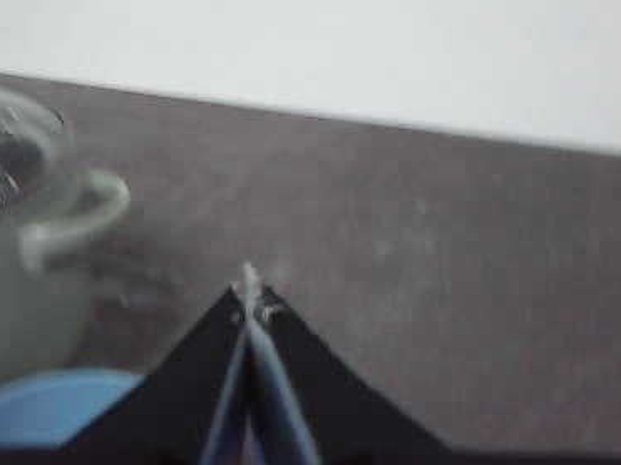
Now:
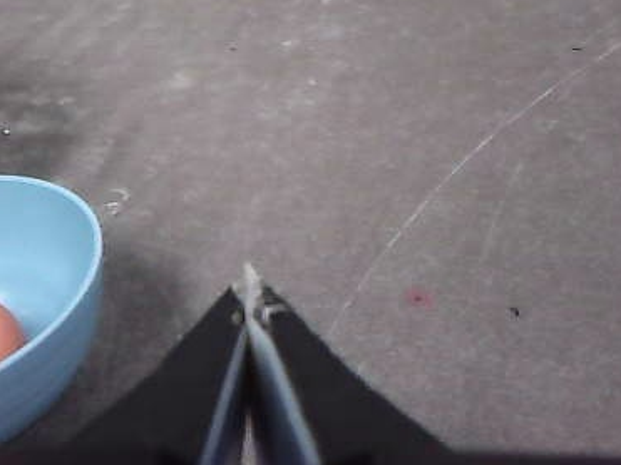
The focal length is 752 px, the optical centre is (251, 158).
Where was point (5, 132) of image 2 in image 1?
[121, 303]
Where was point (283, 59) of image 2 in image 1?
[376, 266]
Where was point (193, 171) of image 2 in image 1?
hidden
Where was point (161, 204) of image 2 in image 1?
hidden
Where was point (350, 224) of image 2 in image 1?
hidden
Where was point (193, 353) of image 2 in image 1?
on the gripper
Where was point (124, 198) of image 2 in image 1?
hidden
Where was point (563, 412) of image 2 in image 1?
out of view
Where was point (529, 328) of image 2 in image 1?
out of view
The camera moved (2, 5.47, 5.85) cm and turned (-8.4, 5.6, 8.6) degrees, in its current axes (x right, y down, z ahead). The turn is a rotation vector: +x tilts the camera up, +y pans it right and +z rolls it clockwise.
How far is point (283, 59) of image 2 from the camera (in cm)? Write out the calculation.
Match in image 1: (376, 266)
Lens distortion: small
Without the rotation = (376, 266) rotated by (8.4, -5.6, -8.6) degrees = (307, 141)
Shift in y = 141 - 59 = 82 px
Pixels from centre = 141 - 158 = -17 px
Depth = (focal length * move down - pixels from centre * move ahead) / shift = (752 * 5.47 - (-17) * 5.85) / 82 = (4113.44 - (-99.45)) / 82 = 4212.89 / 82 = 51.4 cm
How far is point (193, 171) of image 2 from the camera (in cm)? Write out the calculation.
Match in image 1: hidden, so can't triangulate
Estimated depth ≈ 40.6 cm
